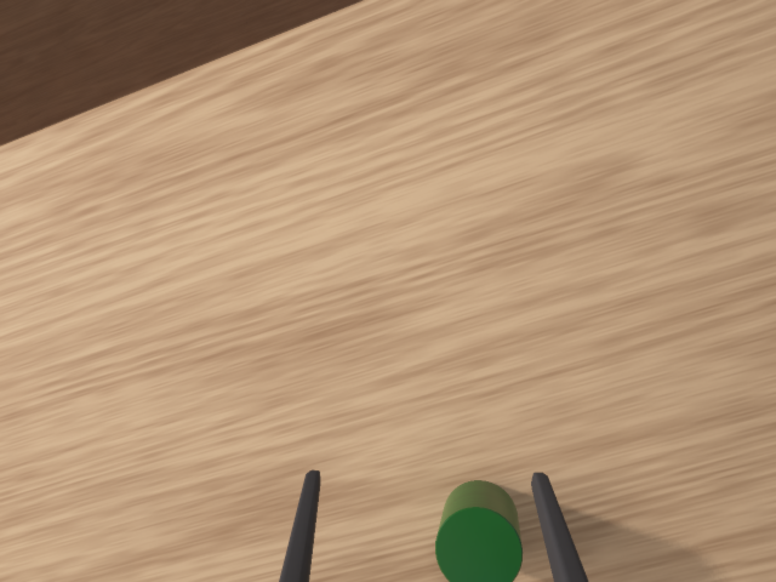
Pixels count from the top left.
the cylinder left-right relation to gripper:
Right.
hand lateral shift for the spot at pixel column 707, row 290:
Right: 10.5 cm.
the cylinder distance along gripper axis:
2.5 cm.
